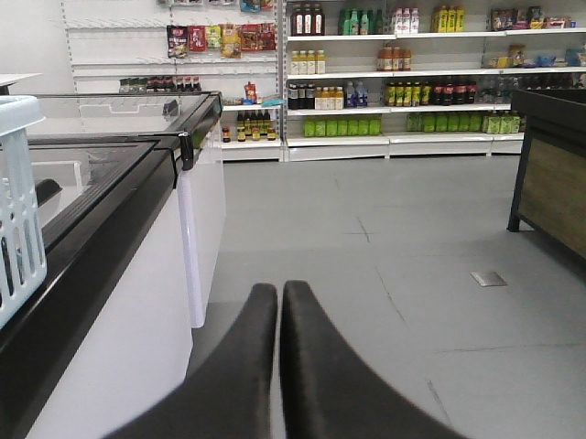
Question: How big is the sideways gap from the hand to the light blue slotted basket at (17, 210), and which way?
A: left: 7.6 inches
B: right: 7.6 inches
Answer: A

Question: Suppose you drive the end effector forward by 4 inches. Would you still come up short of the light blue slotted basket at (17, 210)?
A: Yes
B: No
Answer: A

